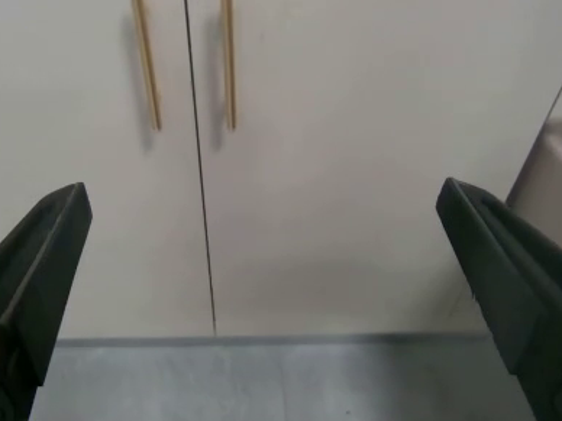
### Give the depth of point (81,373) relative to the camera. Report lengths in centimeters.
86.5 cm

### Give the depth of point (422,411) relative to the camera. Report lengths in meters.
0.868 m

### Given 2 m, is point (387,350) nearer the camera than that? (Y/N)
Y

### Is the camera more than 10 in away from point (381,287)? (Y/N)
Y

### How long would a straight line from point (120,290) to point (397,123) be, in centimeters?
47.3 cm

